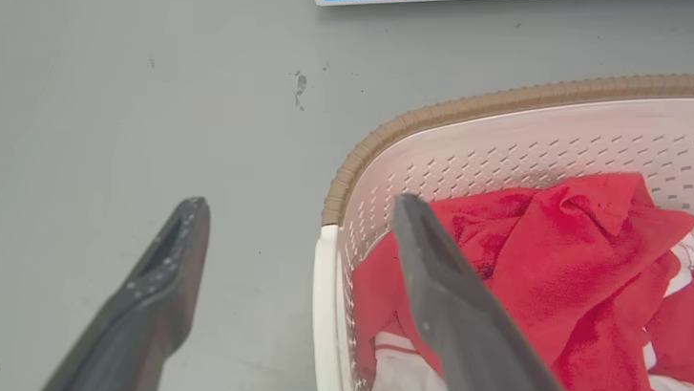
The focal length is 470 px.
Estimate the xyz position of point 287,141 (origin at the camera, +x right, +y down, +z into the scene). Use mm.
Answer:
(-56, -51, 435)

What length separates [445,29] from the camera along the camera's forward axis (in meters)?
0.461

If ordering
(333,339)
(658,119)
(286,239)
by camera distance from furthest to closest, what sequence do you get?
(286,239) > (658,119) > (333,339)

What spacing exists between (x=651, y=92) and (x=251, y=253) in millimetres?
303

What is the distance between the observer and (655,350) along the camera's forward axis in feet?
0.987

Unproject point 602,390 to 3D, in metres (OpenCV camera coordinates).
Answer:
(0.146, 0.112, 0.279)

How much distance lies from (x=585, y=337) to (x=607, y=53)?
0.294 m

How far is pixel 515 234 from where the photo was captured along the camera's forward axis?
0.302 metres

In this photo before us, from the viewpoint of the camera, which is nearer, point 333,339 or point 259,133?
point 333,339

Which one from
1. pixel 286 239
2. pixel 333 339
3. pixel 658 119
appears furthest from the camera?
pixel 286 239

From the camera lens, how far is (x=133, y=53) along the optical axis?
18.78 inches

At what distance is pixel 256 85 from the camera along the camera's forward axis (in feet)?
1.500

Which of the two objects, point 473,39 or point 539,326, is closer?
point 539,326

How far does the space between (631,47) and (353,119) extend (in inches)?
10.73

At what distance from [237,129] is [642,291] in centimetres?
34.4

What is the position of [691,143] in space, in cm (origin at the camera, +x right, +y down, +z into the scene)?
(21.8, -3.3, 30.7)

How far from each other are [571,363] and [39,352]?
404 mm

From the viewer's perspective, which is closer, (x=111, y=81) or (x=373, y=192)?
(x=373, y=192)

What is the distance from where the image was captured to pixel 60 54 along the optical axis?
480 mm

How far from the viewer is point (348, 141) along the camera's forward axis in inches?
16.85

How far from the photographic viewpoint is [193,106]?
17.88 inches

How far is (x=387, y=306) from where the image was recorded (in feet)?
1.057

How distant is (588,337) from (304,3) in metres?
0.395
